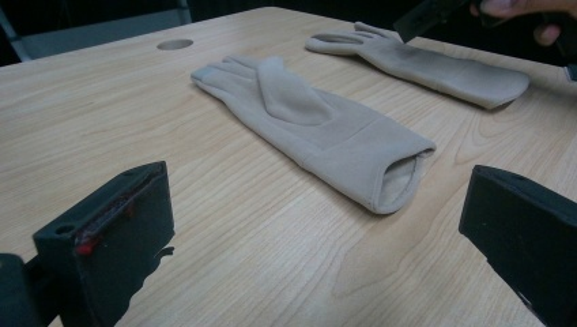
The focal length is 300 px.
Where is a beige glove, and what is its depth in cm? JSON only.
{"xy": [487, 85], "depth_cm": 27.3}
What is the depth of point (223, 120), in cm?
25.1
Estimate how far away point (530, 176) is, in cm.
18.7
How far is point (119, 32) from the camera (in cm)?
100.0
